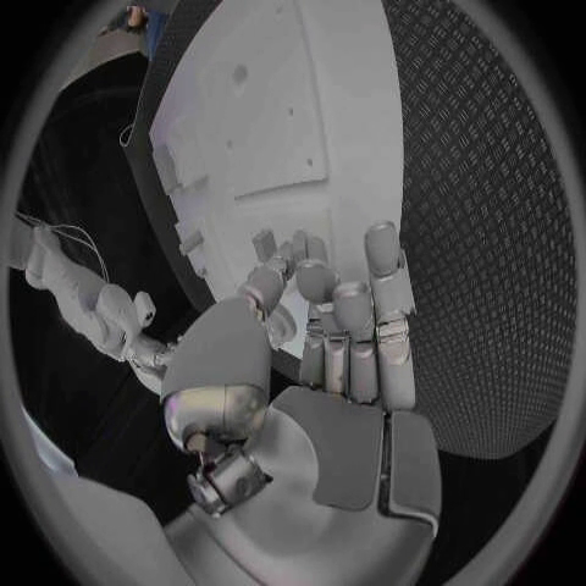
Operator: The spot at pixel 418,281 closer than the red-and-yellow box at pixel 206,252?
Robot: not in frame
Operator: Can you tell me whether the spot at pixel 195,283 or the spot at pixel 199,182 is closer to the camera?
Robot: the spot at pixel 199,182
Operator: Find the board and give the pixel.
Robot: 282,110
